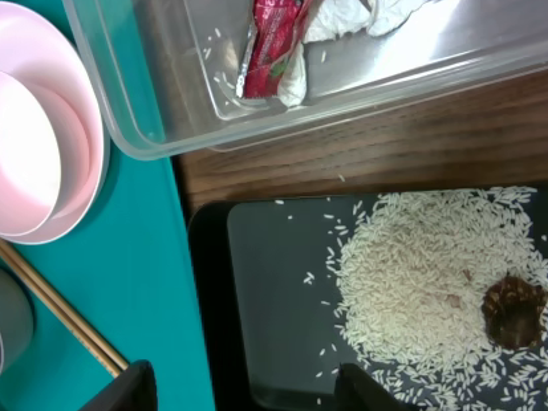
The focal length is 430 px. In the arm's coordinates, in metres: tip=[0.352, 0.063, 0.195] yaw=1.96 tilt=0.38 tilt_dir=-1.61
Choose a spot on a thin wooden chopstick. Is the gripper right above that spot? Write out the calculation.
Thin wooden chopstick: pixel (97, 346)
Spot straight below the gripper: (351, 203)
Offset right in the picture: about -0.210 m
Offset up in the picture: about -0.146 m
Picture right, in the arm's axes = (cos(yaw), sin(yaw)) = (cos(1.96), sin(1.96)) = (-0.379, 0.925)
Picture up, in the arm's axes = (-sin(yaw), cos(yaw)) = (-0.925, -0.379)
Move = offset right * picture right + offset up * picture up = -0.210 * (-0.379, 0.925) + (-0.146) * (-0.925, -0.379) = (0.215, -0.139) m
Goal = tip + move = (0.352, 0.063) + (0.215, -0.139) = (0.567, -0.076) m
Distance to move = sqrt(0.215^2 + (-0.139)^2) = 0.256 m
Lined up (within 0.02 m)? 0.256 >= 0.02, so no
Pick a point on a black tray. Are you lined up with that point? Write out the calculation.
Black tray: pixel (268, 329)
Spot straight below the gripper: (351, 203)
Offset right in the picture: about -0.053 m
Offset up in the picture: about -0.099 m
Picture right, in the arm's axes = (cos(yaw), sin(yaw)) = (cos(1.96), sin(1.96)) = (-0.379, 0.925)
Picture up, in the arm's axes = (-sin(yaw), cos(yaw)) = (-0.925, -0.379)
Move = offset right * picture right + offset up * picture up = -0.053 * (-0.379, 0.925) + (-0.099) * (-0.925, -0.379) = (0.112, -0.012) m
Goal = tip + move = (0.352, 0.063) + (0.112, -0.012) = (0.464, 0.051) m
Distance to move = sqrt(0.112^2 + (-0.012)^2) = 0.113 m
Lined up (within 0.02 m)? 0.113 >= 0.02, so no
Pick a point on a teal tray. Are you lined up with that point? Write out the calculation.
Teal tray: pixel (116, 264)
Spot straight below the gripper: (351, 203)
Offset right in the picture: about -0.186 m
Offset up in the picture: about -0.067 m
Picture right, in the arm's axes = (cos(yaw), sin(yaw)) = (cos(1.96), sin(1.96)) = (-0.379, 0.925)
Picture up, in the arm's axes = (-sin(yaw), cos(yaw)) = (-0.925, -0.379)
Move = offset right * picture right + offset up * picture up = -0.186 * (-0.379, 0.925) + (-0.067) * (-0.925, -0.379) = (0.132, -0.147) m
Goal = tip + move = (0.352, 0.063) + (0.132, -0.147) = (0.484, -0.084) m
Distance to move = sqrt(0.132^2 + (-0.147)^2) = 0.198 m
Lined up (within 0.02 m)? 0.198 >= 0.02, so no
